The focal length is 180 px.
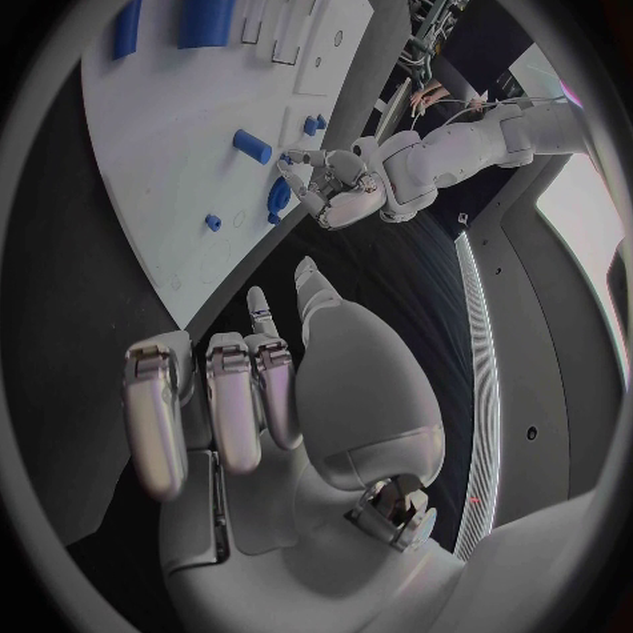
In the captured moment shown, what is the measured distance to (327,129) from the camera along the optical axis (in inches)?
12.40

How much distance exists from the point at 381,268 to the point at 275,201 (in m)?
0.973

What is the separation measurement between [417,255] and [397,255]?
13.73 inches

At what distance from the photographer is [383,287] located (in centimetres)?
105.0

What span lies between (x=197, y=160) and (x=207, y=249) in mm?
102

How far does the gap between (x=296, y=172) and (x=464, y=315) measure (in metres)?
2.036

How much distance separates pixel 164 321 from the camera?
0.605 feet

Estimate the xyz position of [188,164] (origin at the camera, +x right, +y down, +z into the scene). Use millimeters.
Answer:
(-103, -99, 102)

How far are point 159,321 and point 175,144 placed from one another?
17.1cm

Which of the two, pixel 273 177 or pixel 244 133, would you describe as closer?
pixel 244 133

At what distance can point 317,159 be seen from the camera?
0.750 feet

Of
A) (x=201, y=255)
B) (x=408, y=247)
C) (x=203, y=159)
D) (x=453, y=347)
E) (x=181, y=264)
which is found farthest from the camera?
(x=408, y=247)

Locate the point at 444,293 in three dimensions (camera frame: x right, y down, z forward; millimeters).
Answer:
(1212, -170, 1443)

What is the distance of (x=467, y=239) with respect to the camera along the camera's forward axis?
2.036m

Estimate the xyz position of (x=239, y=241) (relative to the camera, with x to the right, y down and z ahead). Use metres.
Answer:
(-0.125, -0.097, 0.264)

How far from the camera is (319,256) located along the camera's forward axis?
910mm

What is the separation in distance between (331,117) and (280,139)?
186 millimetres

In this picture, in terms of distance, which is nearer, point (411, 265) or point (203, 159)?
point (203, 159)

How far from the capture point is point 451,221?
2.255 m

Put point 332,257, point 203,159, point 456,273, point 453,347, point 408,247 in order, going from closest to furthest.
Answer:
point 203,159 → point 332,257 → point 453,347 → point 408,247 → point 456,273

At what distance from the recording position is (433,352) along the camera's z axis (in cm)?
105.7

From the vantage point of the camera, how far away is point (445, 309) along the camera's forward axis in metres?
1.344

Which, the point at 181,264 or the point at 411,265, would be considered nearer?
the point at 181,264
